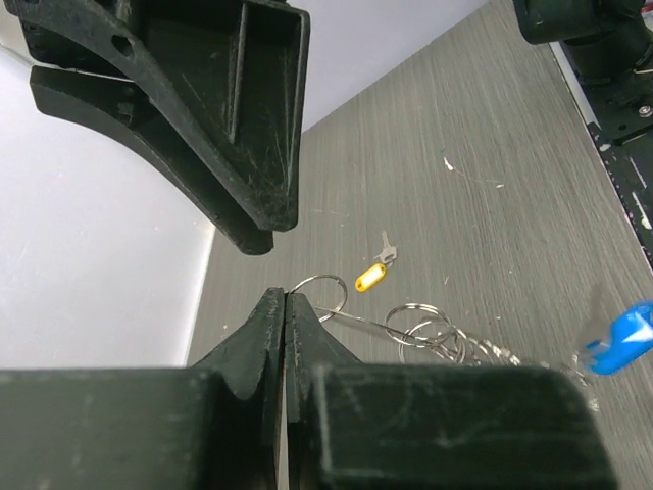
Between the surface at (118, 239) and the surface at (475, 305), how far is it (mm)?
667
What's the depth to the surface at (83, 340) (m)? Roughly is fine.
0.71
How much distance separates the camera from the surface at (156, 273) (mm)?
865
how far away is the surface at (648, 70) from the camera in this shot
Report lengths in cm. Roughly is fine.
45
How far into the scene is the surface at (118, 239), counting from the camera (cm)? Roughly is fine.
83
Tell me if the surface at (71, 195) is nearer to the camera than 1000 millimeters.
Yep
